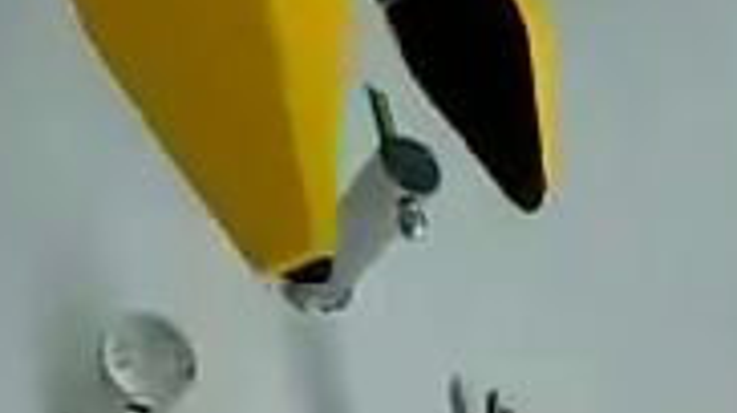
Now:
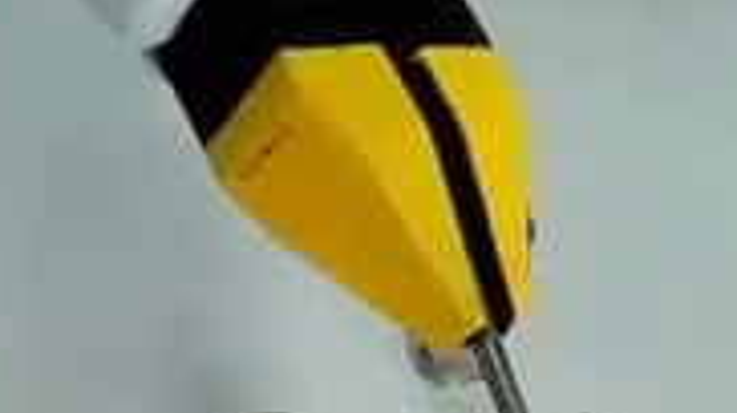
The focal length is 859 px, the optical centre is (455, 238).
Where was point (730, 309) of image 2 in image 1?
[592, 295]
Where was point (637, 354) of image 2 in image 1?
[496, 319]
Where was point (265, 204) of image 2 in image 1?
moved
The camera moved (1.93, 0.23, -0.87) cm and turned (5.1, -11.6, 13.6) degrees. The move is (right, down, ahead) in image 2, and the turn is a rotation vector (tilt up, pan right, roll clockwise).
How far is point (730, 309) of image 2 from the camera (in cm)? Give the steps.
Same point in image 1: (592, 295)
Lens distortion: too large to triangulate
Depth ≈ 32.8 cm
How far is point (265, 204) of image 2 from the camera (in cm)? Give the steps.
Same point in image 1: it moved, so can't triangulate
Depth ≈ 12.1 cm
